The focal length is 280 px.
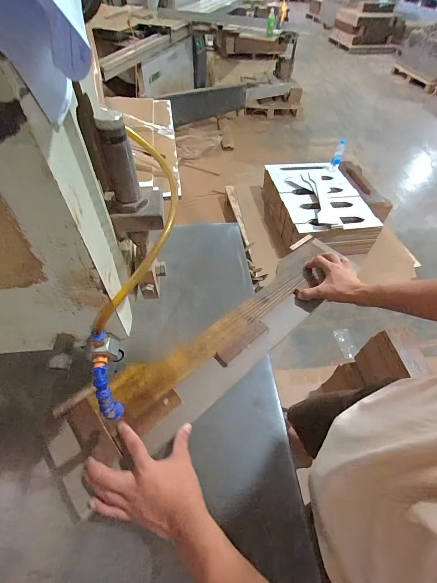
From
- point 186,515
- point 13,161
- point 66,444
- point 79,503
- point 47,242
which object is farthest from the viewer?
point 66,444

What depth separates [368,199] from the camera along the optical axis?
1947 mm

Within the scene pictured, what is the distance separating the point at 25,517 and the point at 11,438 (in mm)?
115

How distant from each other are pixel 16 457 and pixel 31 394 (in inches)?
3.59

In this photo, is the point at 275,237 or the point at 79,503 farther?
the point at 275,237

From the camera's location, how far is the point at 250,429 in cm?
45.7

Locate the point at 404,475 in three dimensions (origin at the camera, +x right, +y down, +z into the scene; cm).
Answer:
(18.0, 17.8, 27.3)

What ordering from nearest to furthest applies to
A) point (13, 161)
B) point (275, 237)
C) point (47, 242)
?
point (13, 161) → point (47, 242) → point (275, 237)

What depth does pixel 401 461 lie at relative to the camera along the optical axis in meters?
0.28

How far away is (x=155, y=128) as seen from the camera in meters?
1.11

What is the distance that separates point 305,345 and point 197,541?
1.48 m

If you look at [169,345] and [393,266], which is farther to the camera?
[393,266]

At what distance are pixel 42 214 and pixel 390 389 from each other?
499 millimetres

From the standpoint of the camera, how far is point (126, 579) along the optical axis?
1.144 ft

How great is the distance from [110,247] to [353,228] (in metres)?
1.75

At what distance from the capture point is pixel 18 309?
27.0cm

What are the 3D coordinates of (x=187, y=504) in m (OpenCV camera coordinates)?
(-0.038, 0.268, 0.355)

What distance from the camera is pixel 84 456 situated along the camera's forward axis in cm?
41.1

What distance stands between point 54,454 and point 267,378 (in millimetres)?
357

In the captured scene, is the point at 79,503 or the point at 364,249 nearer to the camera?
the point at 79,503

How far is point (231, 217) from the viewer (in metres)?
2.12

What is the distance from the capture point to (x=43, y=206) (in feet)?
0.62

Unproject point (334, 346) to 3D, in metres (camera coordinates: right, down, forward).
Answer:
(0.681, 0.324, 1.648)
